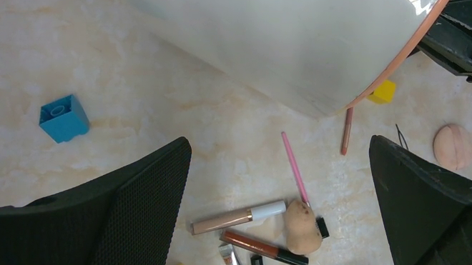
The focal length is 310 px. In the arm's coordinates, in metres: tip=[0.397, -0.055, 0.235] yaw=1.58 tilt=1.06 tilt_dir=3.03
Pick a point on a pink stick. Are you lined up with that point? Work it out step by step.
Pink stick: at (286, 142)
Where the gripper would land if lowered straight down: (241, 153)
Offset right in the image ≈ 0.052 m
Offset up in the image ≈ 0.014 m
Image right, in the arm's axes = (cos(yaw), sin(yaw)) = (cos(1.58), sin(1.58)) = (-0.009, 1.000)
Image up, in the arm's axes = (-sin(yaw), cos(yaw)) = (-1.000, -0.009)
Move = offset right × image right + offset up × image up = 0.052 × (-0.009, 1.000) + 0.014 × (-1.000, -0.009) = (-0.014, 0.052) m
Target = tip + move = (0.397, -0.055) + (-0.014, 0.052) = (0.383, -0.003) m
Length of the move = √((-0.014)² + 0.052²) = 0.054 m
Lined up (within 0.02 m)? 0.054 ≥ 0.02, so no
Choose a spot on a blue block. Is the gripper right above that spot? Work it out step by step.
Blue block: at (63, 121)
Where the gripper would land if lowered straight down: (241, 153)
Offset right in the image ≈ -0.176 m
Offset up in the image ≈ 0.030 m
Image right, in the arm's axes = (cos(yaw), sin(yaw)) = (cos(1.58), sin(1.58)) = (-0.009, 1.000)
Image up, in the arm's axes = (-sin(yaw), cos(yaw)) = (-1.000, -0.009)
Move = offset right × image right + offset up × image up = -0.176 × (-0.009, 1.000) + 0.030 × (-1.000, -0.009) = (-0.028, -0.176) m
Target = tip + move = (0.397, -0.055) + (-0.028, -0.176) = (0.369, -0.231) m
Length of the move = √((-0.028)² + (-0.176)²) = 0.178 m
Lined up (within 0.02 m)? 0.178 ≥ 0.02, so no
